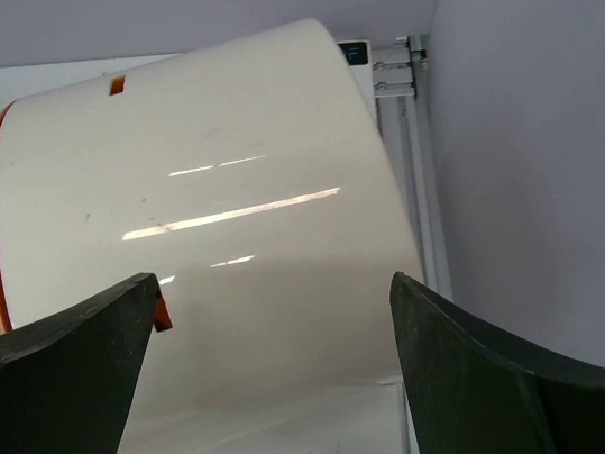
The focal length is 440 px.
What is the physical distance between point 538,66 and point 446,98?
0.623 feet

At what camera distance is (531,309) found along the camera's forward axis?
276 mm

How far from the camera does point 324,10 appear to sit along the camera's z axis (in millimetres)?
484

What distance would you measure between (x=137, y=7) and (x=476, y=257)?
0.43 metres

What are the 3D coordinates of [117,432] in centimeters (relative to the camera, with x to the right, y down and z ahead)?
(-5.1, 5.6, 11.7)

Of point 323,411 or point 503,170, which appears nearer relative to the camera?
point 503,170

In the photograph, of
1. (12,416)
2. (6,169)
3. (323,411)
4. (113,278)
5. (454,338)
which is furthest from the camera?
(323,411)

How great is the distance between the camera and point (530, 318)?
278 millimetres

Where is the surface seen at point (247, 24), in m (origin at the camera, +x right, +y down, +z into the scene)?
(-0.062, -0.229, 0.498)

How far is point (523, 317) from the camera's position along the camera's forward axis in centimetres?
28.6

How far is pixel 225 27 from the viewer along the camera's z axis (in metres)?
0.50

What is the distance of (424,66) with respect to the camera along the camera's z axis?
527mm

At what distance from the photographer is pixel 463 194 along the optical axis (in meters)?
0.40

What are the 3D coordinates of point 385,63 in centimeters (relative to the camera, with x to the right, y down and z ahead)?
(9.9, -19.5, 53.0)

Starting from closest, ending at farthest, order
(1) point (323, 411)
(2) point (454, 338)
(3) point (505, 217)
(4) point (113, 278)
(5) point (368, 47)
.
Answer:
(2) point (454, 338), (4) point (113, 278), (3) point (505, 217), (1) point (323, 411), (5) point (368, 47)

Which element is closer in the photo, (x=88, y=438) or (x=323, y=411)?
(x=88, y=438)

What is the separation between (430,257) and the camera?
1.435 ft

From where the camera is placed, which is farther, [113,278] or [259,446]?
[259,446]

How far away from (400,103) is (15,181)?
1.378ft

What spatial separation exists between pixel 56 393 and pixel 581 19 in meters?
0.27

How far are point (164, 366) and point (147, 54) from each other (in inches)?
18.71

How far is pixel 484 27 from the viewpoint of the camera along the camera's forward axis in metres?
0.35

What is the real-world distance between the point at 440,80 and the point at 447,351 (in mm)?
432
